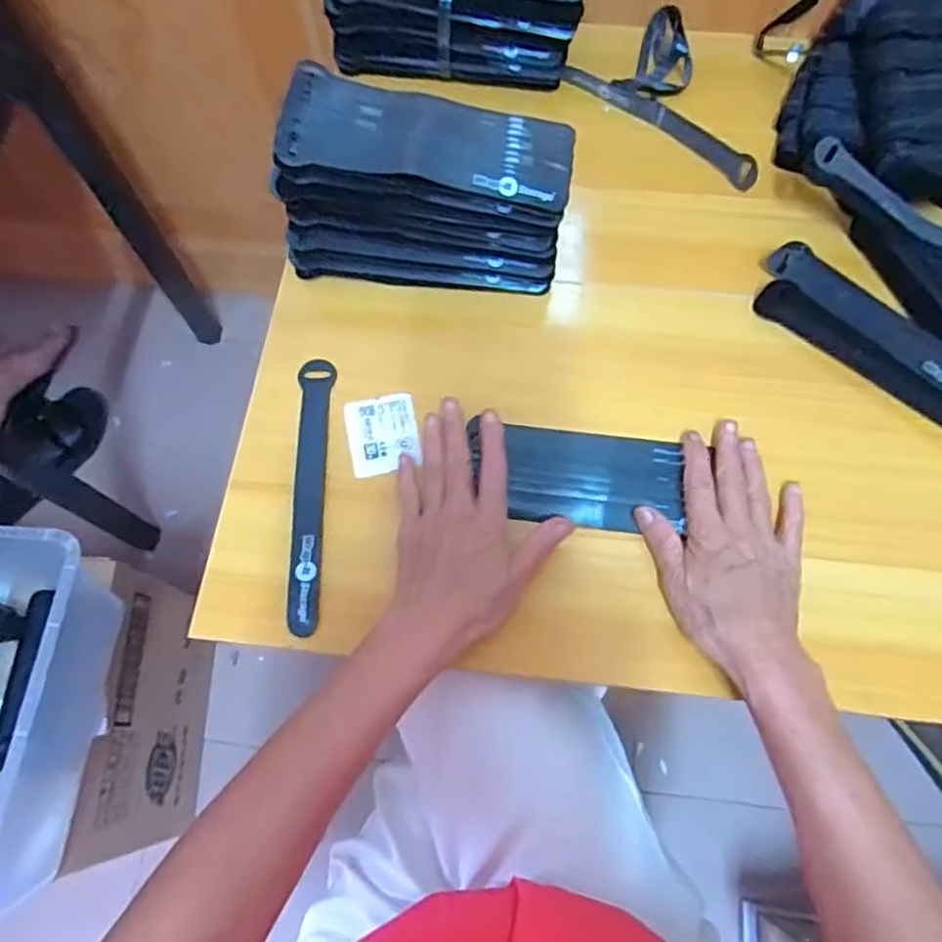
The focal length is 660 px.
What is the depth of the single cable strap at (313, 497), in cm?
45.5
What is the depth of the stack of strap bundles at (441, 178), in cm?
48.7
